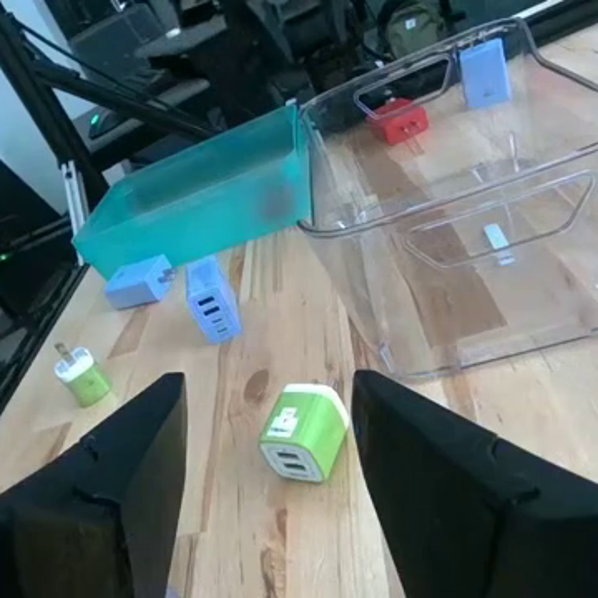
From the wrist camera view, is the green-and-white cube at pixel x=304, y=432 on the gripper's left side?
No.

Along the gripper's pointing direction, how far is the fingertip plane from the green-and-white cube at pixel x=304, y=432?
Around 0.126 m.

